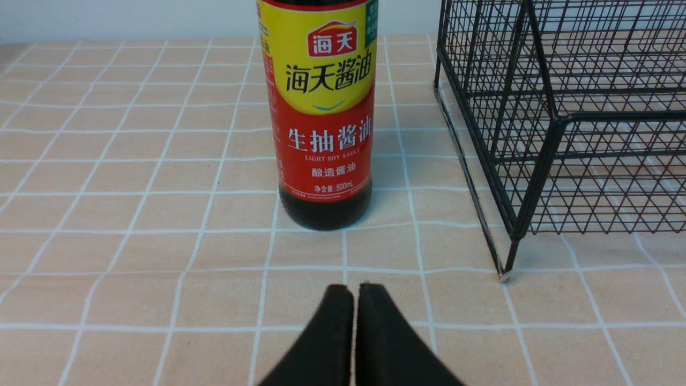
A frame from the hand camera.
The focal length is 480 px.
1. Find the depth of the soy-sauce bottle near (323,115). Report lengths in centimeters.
25.9
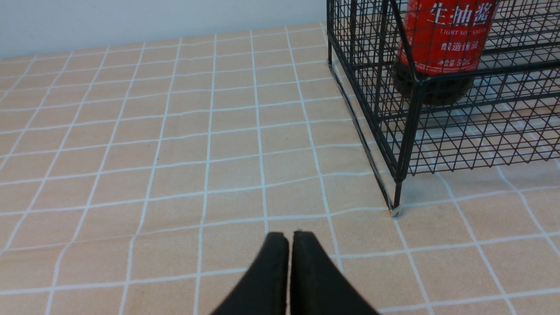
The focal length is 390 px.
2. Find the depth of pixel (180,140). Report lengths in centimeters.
38.0
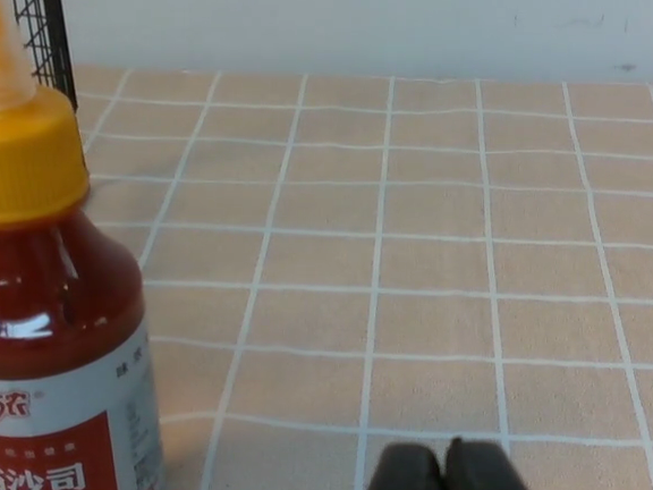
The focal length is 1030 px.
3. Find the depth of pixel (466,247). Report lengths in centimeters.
45.4
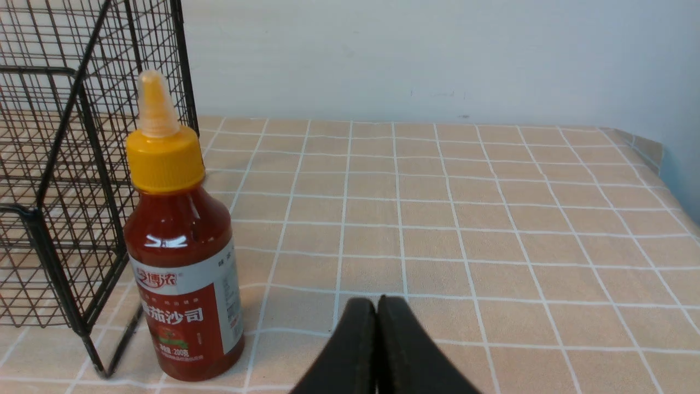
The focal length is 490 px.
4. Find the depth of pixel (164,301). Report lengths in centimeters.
25.8
